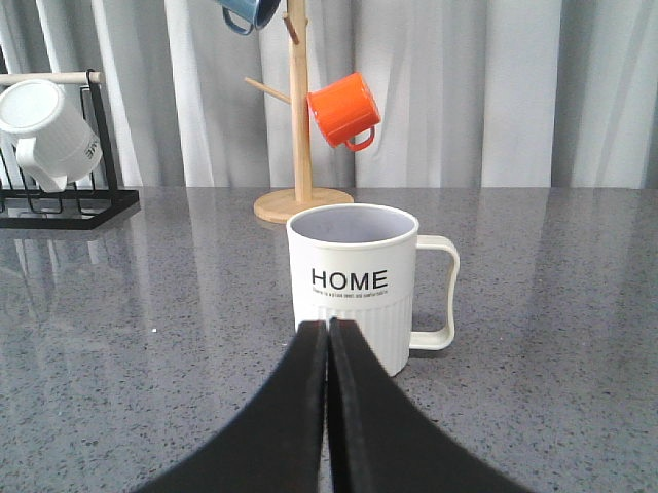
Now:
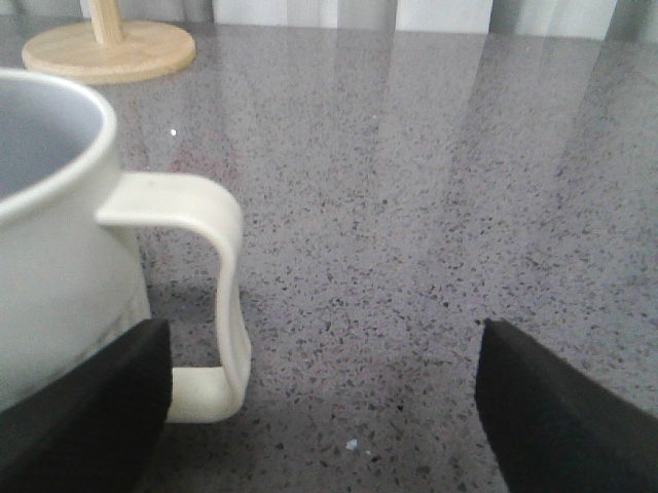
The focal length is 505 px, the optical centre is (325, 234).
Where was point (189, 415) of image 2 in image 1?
[426, 348]
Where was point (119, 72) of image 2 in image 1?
hidden
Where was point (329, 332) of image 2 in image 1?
[480, 331]
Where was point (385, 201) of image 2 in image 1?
[497, 279]
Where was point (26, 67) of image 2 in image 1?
[258, 215]
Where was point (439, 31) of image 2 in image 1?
[514, 187]
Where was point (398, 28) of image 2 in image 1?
[484, 186]
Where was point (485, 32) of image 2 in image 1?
[548, 186]
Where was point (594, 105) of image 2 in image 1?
[630, 229]
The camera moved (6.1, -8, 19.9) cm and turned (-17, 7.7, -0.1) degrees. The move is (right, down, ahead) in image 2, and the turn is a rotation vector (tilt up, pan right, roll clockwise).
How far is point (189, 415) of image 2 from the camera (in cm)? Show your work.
In image 1: (426, 348)
Lens distortion: small
Without the rotation = (426, 348) rotated by (17, -7.7, 0.1) degrees = (355, 195)
Shift in y = 195 - 415 = -220 px
Pixels from centre = 195 - 234 = -39 px
Depth = (focal length · move down - pixels from centre · move ahead) / shift = (505 · (-8) - (-39) · 19.9) / (-220) = (-4040 - (-776.1)) / (-220) = -3263.9 / (-220) = 14.8 cm
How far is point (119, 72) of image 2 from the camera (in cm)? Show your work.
In image 1: hidden, so can't triangulate
Depth ≈ 37.5 cm
